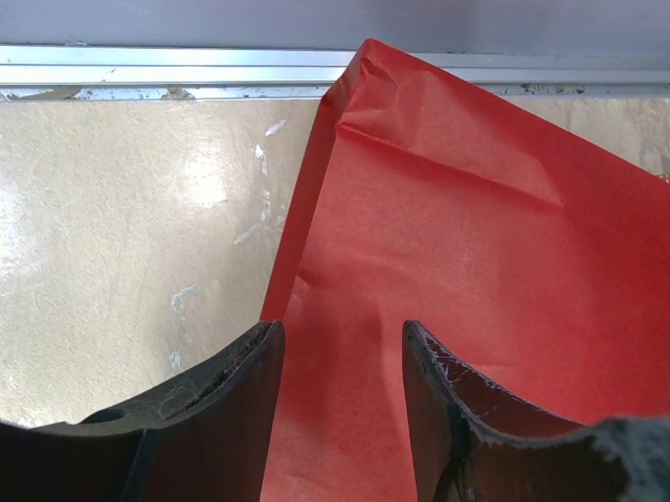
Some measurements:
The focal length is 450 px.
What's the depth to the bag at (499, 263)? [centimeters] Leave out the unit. 20.5
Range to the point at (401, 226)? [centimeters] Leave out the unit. 19.5
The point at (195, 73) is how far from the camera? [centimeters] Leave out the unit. 27.6
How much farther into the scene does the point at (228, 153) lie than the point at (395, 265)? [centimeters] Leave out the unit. 6.4
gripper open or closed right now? The gripper is open, with a clear gap between its two fingers.
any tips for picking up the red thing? Pinch an edge gently; it creases easily.
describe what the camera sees Two dark gripper fingers are over a creased red paper-like bag on a scuffed beige surface, with a metallic rail running along the top.
